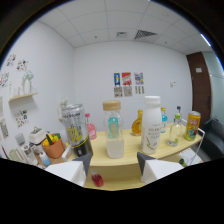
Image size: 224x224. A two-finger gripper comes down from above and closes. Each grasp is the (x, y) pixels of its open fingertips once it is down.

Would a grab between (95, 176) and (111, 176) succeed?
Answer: No

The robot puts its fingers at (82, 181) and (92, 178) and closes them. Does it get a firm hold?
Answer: No

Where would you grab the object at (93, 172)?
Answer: [[90, 177], [101, 174]]

